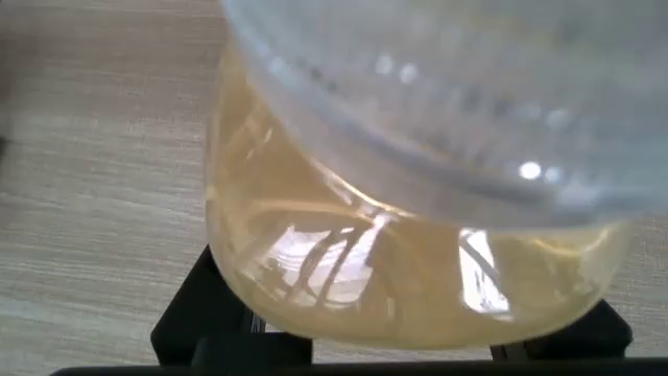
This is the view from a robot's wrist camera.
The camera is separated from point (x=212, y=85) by 0.265 m.
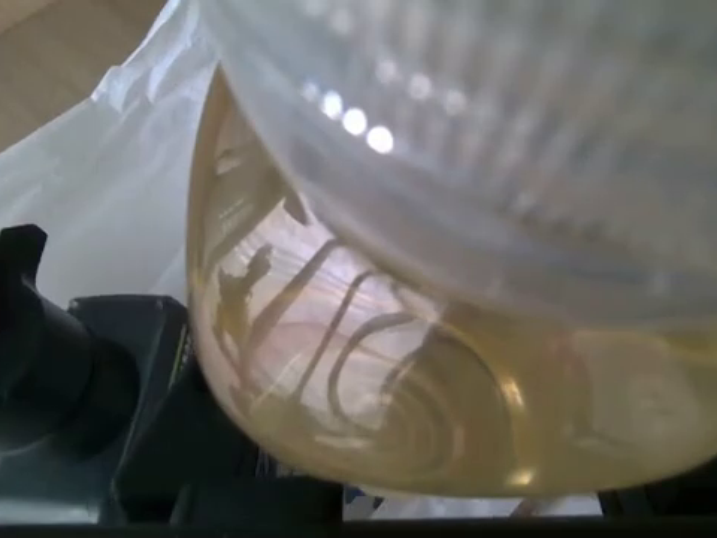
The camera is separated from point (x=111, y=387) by 0.117 m.
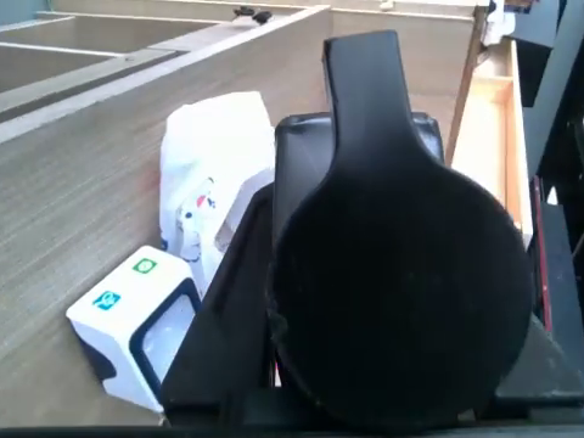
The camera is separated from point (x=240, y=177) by 0.359 m.
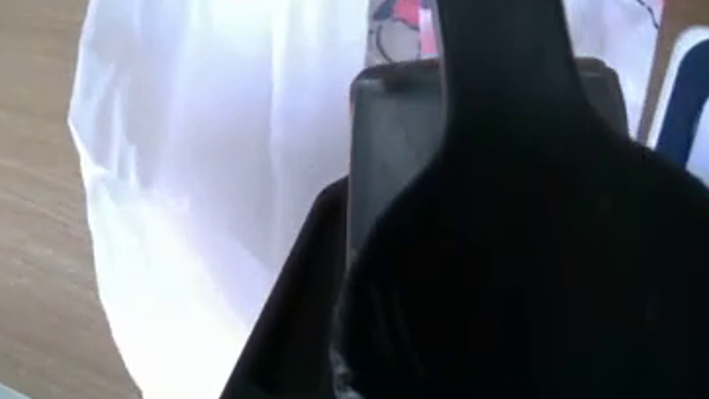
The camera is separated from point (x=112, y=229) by 0.269 m.
